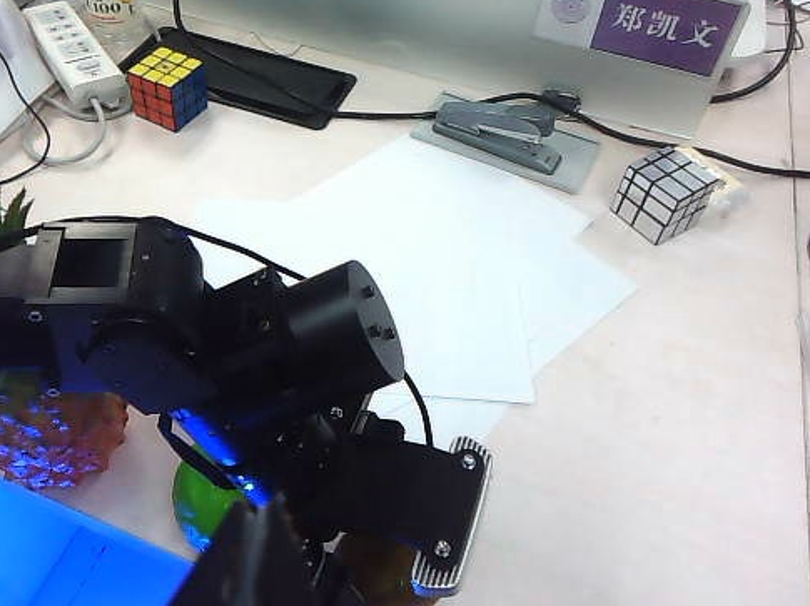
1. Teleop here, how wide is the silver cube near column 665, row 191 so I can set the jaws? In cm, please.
approximately 8.2cm
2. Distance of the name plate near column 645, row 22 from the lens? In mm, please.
approximately 753mm
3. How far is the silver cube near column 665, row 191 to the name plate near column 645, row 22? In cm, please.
approximately 18.3cm
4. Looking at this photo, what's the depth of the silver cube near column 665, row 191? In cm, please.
approximately 68.4cm
